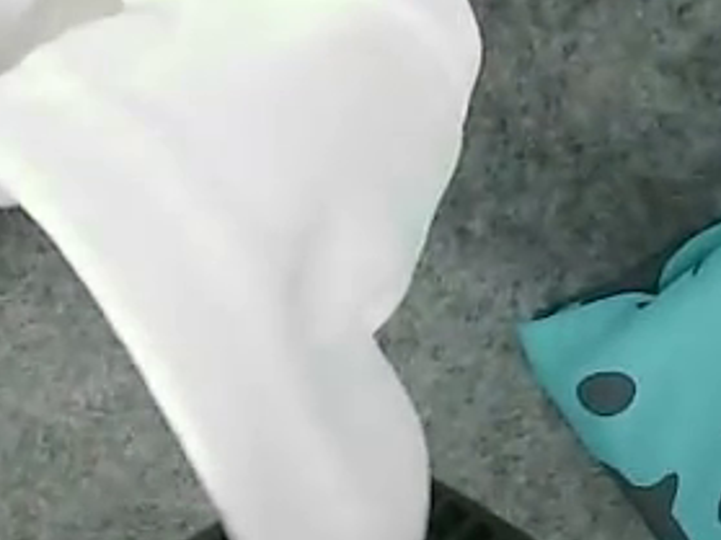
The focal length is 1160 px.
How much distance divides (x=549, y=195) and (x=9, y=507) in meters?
0.126

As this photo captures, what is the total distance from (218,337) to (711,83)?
123mm

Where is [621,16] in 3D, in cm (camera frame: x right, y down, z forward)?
(4.6, -4.4, 20.3)

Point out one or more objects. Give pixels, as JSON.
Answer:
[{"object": "white shirt", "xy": [202, 19]}]

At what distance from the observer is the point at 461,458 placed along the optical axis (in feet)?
0.770

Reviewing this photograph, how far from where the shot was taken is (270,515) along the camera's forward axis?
0.378 ft

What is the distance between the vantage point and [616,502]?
0.237m

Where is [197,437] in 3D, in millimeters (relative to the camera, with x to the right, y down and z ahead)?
(-16, 16, 114)

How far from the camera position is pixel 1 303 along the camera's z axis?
22.8cm

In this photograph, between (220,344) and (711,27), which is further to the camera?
(711,27)

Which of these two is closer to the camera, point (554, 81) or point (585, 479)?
point (554, 81)

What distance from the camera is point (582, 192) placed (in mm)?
214

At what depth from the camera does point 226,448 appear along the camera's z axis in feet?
0.377

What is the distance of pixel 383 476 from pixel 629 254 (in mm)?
106

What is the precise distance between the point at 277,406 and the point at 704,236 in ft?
0.386

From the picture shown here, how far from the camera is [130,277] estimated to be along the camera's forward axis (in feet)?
0.379

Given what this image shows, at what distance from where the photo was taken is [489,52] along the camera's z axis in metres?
0.206
